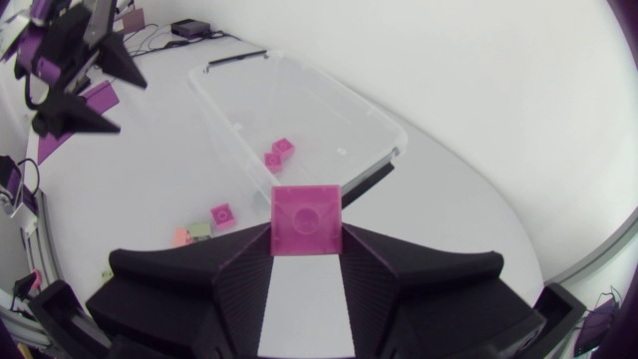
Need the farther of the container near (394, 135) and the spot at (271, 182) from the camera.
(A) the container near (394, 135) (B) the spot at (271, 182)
(A)
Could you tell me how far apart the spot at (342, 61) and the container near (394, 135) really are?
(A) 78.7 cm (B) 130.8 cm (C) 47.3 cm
(C)
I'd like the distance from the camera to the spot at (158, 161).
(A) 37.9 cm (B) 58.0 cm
(A)
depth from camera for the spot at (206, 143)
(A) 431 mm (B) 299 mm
(A)
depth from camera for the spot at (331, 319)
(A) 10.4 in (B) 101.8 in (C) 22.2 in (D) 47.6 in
(A)
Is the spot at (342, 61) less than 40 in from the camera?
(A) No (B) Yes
(B)
